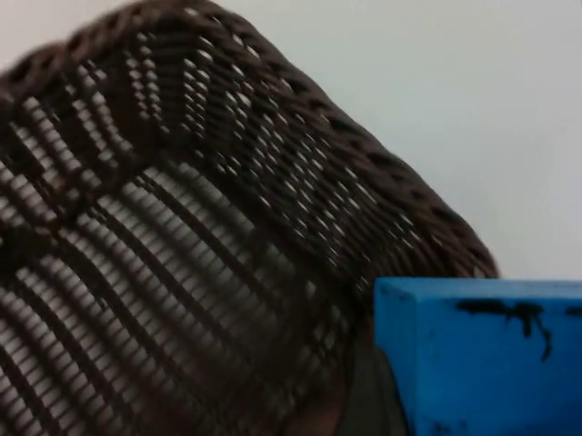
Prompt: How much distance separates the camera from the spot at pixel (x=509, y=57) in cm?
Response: approximately 47.5 cm

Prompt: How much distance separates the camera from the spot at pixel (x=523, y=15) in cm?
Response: approximately 49.4 cm

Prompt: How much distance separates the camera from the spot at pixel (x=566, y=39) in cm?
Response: approximately 48.7 cm

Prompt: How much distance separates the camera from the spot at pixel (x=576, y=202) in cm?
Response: approximately 42.7 cm

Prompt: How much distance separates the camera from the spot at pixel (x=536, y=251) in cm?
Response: approximately 40.8 cm

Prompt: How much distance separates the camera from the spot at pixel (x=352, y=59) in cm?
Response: approximately 46.2 cm

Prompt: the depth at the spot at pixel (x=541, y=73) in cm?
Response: approximately 47.1 cm

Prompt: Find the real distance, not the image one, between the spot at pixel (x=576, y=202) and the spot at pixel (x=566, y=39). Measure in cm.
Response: approximately 15.9 cm

